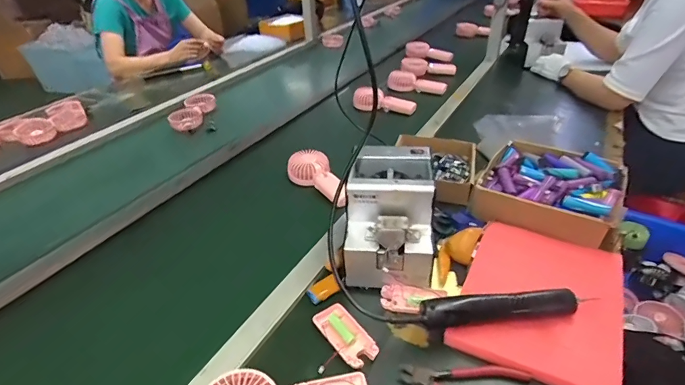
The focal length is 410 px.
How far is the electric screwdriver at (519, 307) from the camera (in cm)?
52.3
